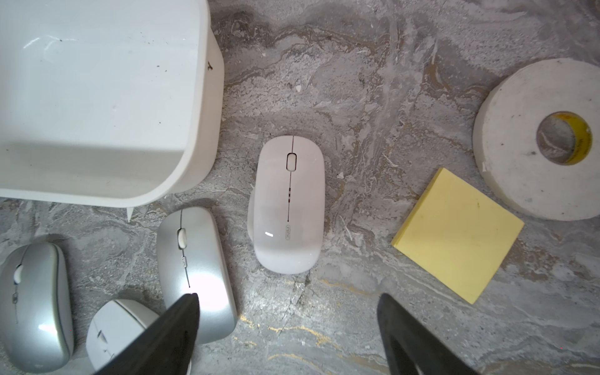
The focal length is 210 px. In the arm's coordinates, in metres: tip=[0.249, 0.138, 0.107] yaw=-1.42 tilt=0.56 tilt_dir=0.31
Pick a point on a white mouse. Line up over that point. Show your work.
White mouse: pixel (286, 206)
Spot straight below the gripper: (298, 261)
Gap right in the picture ≈ -0.009 m
Gap up in the picture ≈ 0.041 m
Picture right, in the arm's axes = (cos(yaw), sin(yaw)) = (cos(-1.42), sin(-1.42)) = (0.150, -0.989)
Picture up, in the arm's axes = (-sin(yaw), cos(yaw)) = (0.989, 0.150)
Move = gap right × picture right + gap up × picture up = -0.009 × (0.150, -0.989) + 0.041 × (0.989, 0.150) = (0.039, 0.015) m
New position = tip + move = (0.249, 0.138) + (0.039, 0.015) = (0.288, 0.153) m
Length of the move = √(0.039² + 0.015²) = 0.042 m
Already lined up (within 0.02 m)? 0.042 ≥ 0.02, so no
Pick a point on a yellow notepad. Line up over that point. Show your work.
Yellow notepad: pixel (457, 235)
Spot straight below the gripper: (298, 261)
Gap right in the picture ≈ 0.132 m
Gap up in the picture ≈ 0.020 m
Picture right, in the arm's axes = (cos(yaw), sin(yaw)) = (cos(-1.42), sin(-1.42)) = (0.150, -0.989)
Picture up, in the arm's axes = (-sin(yaw), cos(yaw)) = (0.989, 0.150)
Move = gap right × picture right + gap up × picture up = 0.132 × (0.150, -0.989) + 0.020 × (0.989, 0.150) = (0.040, -0.128) m
New position = tip + move = (0.249, 0.138) + (0.040, -0.128) = (0.289, 0.010) m
Length of the move = √(0.040² + (-0.128)²) = 0.134 m
Already lined up (within 0.02 m)? 0.134 ≥ 0.02, so no
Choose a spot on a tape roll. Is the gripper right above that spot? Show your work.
Tape roll: pixel (511, 147)
Spot straight below the gripper: (298, 261)
Gap right in the picture ≈ 0.175 m
Gap up in the picture ≈ 0.088 m
Picture right, in the arm's axes = (cos(yaw), sin(yaw)) = (cos(-1.42), sin(-1.42)) = (0.150, -0.989)
Picture up, in the arm's axes = (-sin(yaw), cos(yaw)) = (0.989, 0.150)
Move = gap right × picture right + gap up × picture up = 0.175 × (0.150, -0.989) + 0.088 × (0.989, 0.150) = (0.113, -0.160) m
New position = tip + move = (0.249, 0.138) + (0.113, -0.160) = (0.362, -0.022) m
Length of the move = √(0.113² + (-0.160)²) = 0.196 m
Lined up (within 0.02 m)? 0.196 ≥ 0.02, so no
